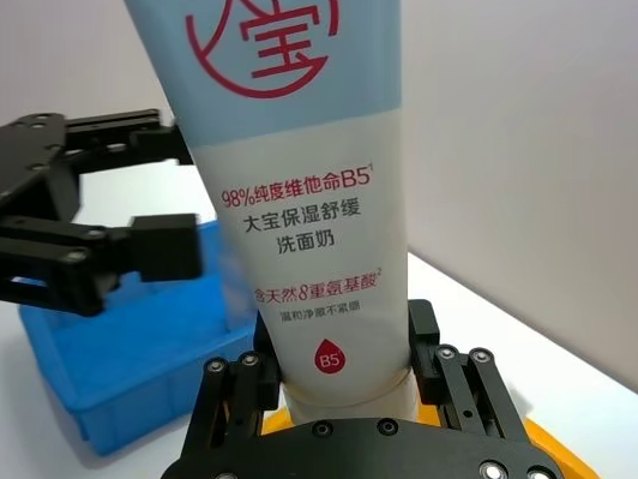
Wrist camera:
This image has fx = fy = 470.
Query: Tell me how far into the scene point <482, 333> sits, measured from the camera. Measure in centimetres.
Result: about 50.3 centimetres
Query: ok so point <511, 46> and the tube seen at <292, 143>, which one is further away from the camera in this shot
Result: point <511, 46>
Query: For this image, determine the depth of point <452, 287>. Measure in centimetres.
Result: about 56.7 centimetres
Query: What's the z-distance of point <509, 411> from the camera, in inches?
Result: about 5.2 inches
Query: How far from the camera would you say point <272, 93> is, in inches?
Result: about 3.9 inches
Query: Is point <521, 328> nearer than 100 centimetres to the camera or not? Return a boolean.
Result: true
